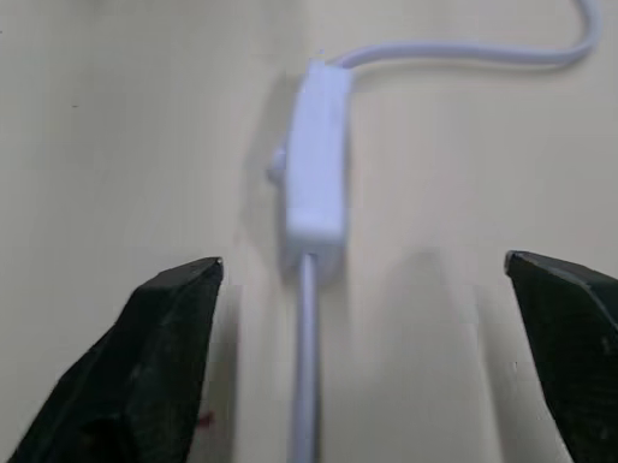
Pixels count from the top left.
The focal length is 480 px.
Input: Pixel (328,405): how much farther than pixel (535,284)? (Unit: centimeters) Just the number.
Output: 2.3
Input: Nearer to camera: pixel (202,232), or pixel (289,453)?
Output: pixel (289,453)
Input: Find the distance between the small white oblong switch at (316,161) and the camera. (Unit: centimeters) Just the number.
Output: 11.7
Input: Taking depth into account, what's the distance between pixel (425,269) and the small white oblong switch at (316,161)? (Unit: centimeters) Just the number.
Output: 4.5
